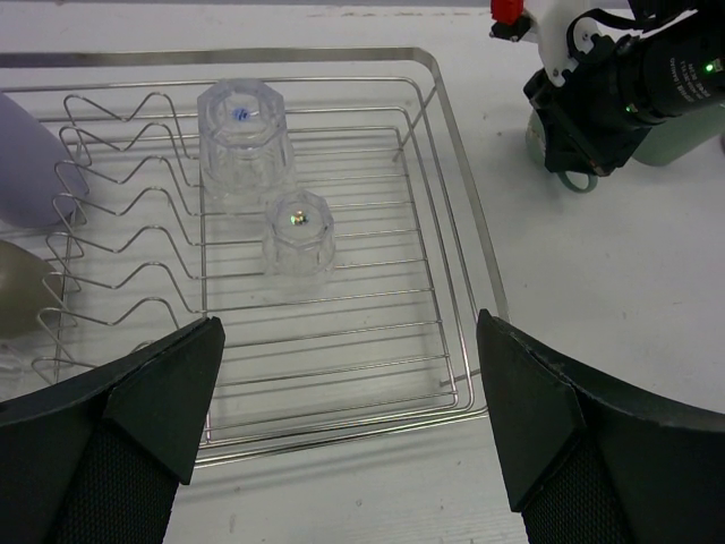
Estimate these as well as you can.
Suppose the picture is rotated 360 degrees. Which side of the gripper would the beige cup at (x=23, y=300) then be on, left or right?
Left
Is the gripper's left side, from the camera's view, the side facing the lavender cup at (x=28, y=159)?
Yes
